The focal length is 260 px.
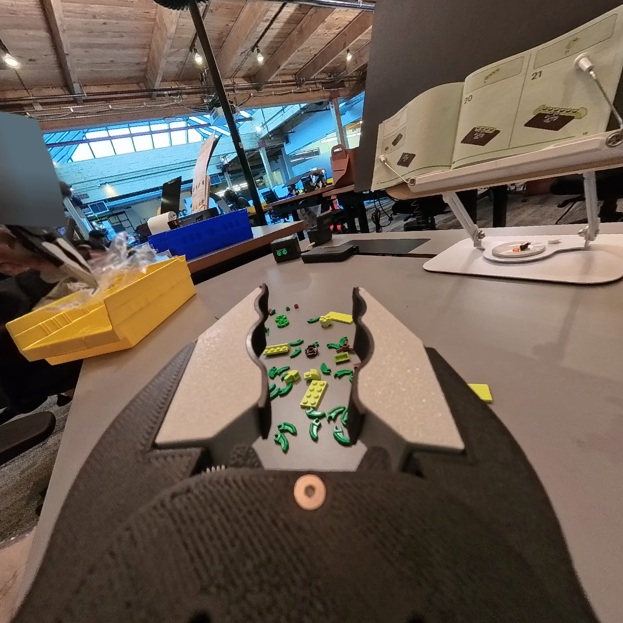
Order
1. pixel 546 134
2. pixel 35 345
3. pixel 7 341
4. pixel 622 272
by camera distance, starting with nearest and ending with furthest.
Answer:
1. pixel 546 134
2. pixel 622 272
3. pixel 35 345
4. pixel 7 341

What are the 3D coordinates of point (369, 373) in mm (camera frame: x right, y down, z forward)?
(18, 19, 81)

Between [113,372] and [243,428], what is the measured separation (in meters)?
0.46

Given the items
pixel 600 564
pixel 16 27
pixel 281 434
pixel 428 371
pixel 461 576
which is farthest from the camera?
pixel 16 27

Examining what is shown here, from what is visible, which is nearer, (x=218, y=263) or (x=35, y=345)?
(x=35, y=345)

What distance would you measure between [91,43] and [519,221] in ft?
19.83

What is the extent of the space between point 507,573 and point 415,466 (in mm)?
22

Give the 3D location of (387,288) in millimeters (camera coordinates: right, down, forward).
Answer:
(122, -36, 416)

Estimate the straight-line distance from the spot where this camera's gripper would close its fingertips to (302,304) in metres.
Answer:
0.29

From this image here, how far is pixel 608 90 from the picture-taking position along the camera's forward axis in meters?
0.23

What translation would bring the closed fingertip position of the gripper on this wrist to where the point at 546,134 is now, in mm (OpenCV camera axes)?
(233, -161, 106)

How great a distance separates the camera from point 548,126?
258mm

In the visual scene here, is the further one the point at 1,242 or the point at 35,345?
the point at 35,345

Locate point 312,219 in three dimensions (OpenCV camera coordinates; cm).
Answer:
(1.2, -132.6, 376.8)

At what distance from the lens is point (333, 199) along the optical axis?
3400 mm

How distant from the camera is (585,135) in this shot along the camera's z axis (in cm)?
24.0

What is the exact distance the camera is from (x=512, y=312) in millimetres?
280

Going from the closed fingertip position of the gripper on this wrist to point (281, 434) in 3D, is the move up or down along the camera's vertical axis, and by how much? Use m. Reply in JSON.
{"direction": "down", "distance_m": 0.116}

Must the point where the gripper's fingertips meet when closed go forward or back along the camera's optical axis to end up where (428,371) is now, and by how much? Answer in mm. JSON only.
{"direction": "back", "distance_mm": 71}

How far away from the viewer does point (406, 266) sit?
479 mm

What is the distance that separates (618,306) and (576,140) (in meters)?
0.16

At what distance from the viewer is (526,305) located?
0.931ft

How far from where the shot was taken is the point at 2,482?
126.0 cm

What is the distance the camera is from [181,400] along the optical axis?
0.236 feet

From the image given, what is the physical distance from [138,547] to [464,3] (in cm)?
53.7

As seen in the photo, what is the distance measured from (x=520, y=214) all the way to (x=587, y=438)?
3.45 meters
